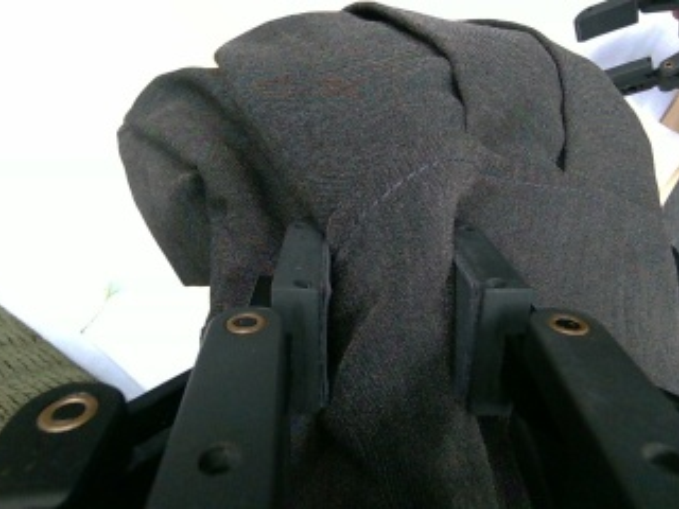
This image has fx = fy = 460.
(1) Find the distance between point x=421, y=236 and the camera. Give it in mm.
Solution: 99 millimeters
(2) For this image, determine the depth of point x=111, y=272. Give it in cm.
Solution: 32.8 centimeters
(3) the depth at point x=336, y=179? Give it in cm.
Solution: 10.9 centimeters
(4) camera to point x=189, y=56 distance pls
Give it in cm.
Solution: 35.3 centimeters
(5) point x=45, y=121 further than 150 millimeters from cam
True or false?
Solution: true
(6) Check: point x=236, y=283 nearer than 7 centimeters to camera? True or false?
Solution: false
